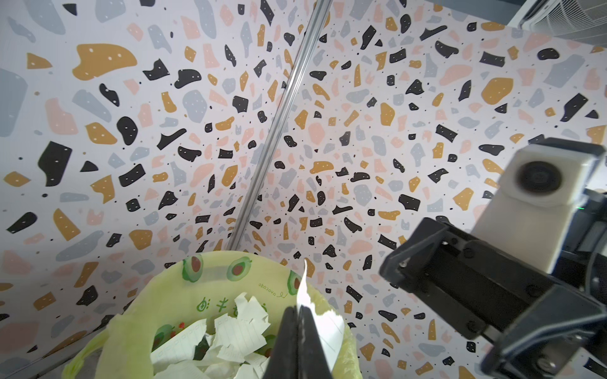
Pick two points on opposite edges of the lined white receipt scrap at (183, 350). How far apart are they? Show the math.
Physical span: about 4.1 cm
Opposite edges: (174, 337), (190, 360)
Span in pixels = sqrt((190 - 174)^2 + (360 - 337)^2) = 28 px
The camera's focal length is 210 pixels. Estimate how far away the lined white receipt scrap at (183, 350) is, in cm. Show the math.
Depth = focal length * physical span / span in pixels = 210 * 4.1 / 28 = 30.7 cm
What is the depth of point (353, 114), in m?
0.62
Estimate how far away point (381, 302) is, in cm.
62.0
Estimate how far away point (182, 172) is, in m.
0.48
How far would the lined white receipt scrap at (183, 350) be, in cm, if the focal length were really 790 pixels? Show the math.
Depth = focal length * physical span / span in pixels = 790 * 4.1 / 28 = 115.7 cm
